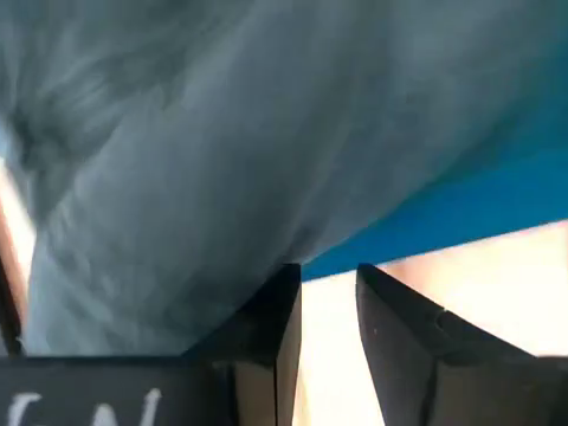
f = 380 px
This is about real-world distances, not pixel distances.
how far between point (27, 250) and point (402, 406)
32.0 centimetres

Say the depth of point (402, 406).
7.3 centimetres

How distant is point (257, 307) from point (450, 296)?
14.7 centimetres

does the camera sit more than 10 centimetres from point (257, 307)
nope

